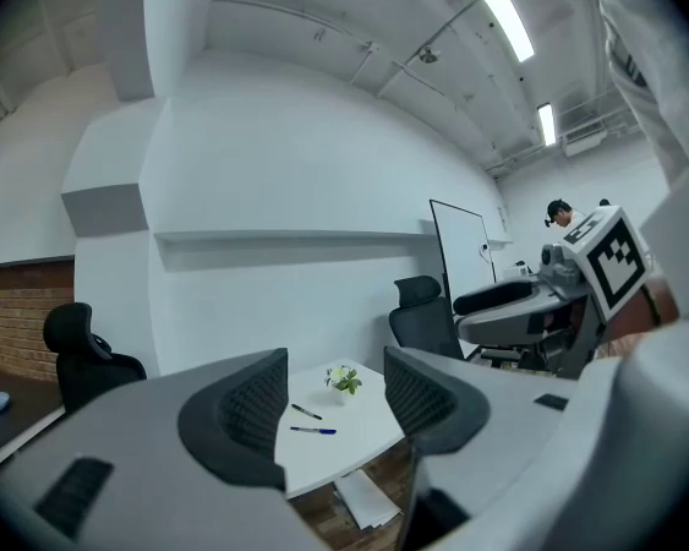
Question: Please estimate how far the surface at (408, 223) lies from the surface at (386, 279). (in inches)
Answer: Around 18.3 inches.

Question: please estimate depth for the surface at (406, 365)
(in inches)
Answer: About 3.1 inches from the camera.

Question: How long would a straight line from the surface at (354, 228) to the surface at (406, 365) be in inches?
Answer: Looks like 40.8 inches.

Question: checking depth order, the surface at (386, 279) or the surface at (367, 224) nearer the camera?
Answer: The surface at (367, 224) is nearer the lens.

